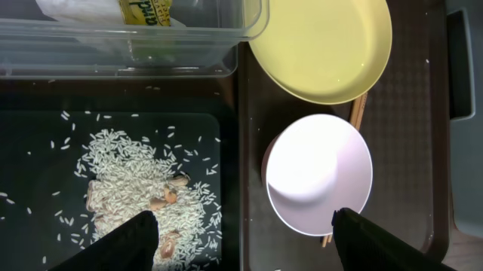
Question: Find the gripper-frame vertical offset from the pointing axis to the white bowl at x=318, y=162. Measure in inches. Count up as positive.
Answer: -3.3

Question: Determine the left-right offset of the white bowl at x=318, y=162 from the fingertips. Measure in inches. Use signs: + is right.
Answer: 3.5

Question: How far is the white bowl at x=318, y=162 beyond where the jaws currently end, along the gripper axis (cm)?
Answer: 17.4

